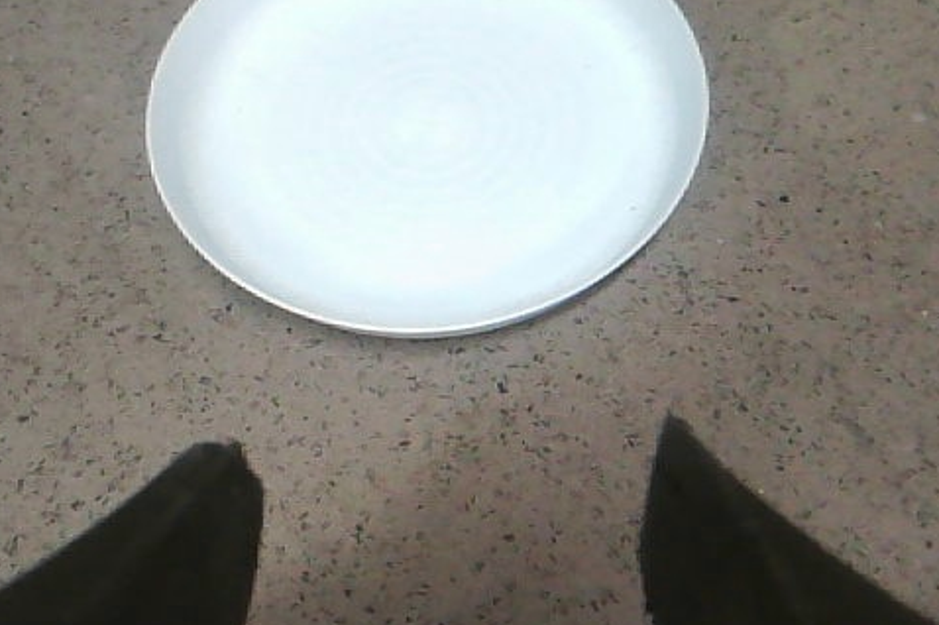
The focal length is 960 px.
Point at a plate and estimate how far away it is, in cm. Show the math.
Position in the image: (427, 111)
Opposite edges: (146, 117), (708, 117)
Apparent size = 708 − 146 = 562 px
Physical size ≈ 18.3 cm
Depth = focal length × physical size ÷ apparent size = 960 × 18.3 ÷ 562 = 31.3 cm
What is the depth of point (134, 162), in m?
0.336
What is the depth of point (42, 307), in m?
0.307
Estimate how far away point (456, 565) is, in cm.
25.9
